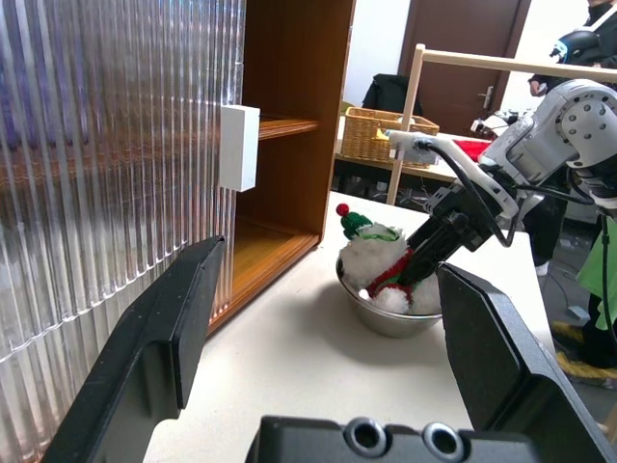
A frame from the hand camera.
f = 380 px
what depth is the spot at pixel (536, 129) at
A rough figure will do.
32 cm
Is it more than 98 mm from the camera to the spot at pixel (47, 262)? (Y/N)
Y
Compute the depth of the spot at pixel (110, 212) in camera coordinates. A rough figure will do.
18 cm
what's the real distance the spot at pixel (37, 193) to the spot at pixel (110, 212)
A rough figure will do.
4 cm
